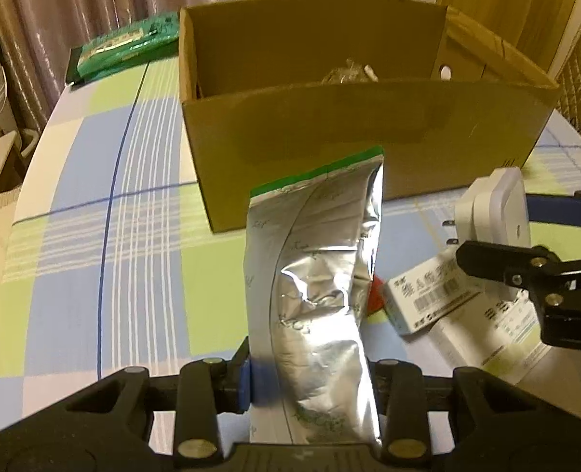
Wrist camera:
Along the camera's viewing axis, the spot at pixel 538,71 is 0.27 metres out.
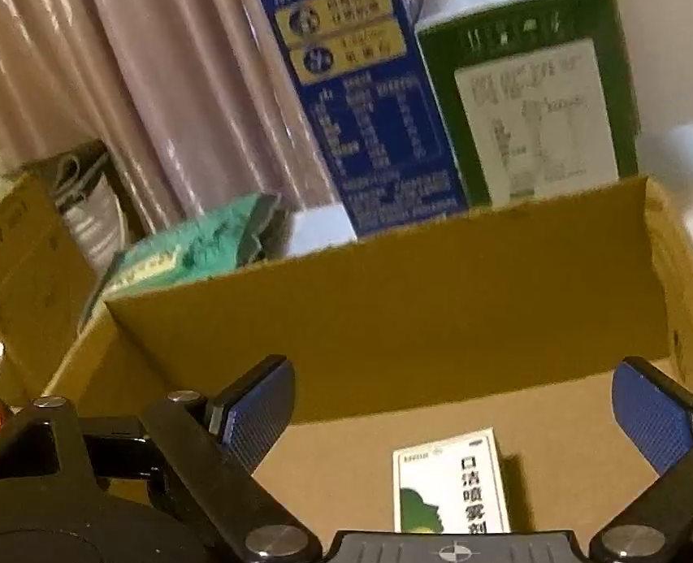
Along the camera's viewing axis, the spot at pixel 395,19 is 0.37 metres out.
